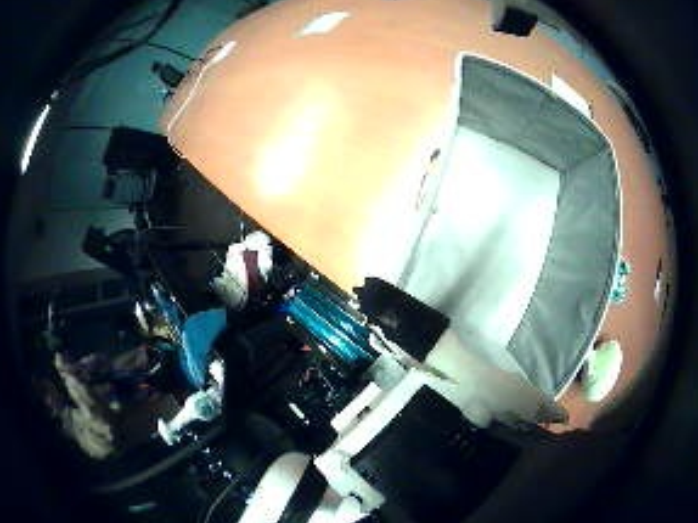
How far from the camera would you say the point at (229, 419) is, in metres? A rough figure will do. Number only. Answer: 0.42
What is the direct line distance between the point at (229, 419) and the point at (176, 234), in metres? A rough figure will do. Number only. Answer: 3.15
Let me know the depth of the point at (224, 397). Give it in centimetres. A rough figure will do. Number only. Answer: 36
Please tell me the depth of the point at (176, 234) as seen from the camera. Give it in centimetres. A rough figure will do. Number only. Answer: 220
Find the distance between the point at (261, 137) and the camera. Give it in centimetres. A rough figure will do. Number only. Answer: 39
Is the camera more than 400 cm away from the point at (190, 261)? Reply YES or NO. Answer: NO
